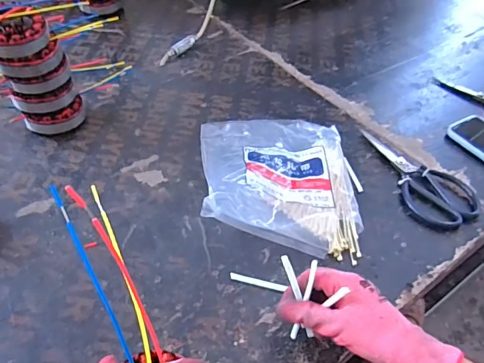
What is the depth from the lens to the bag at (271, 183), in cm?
56.9
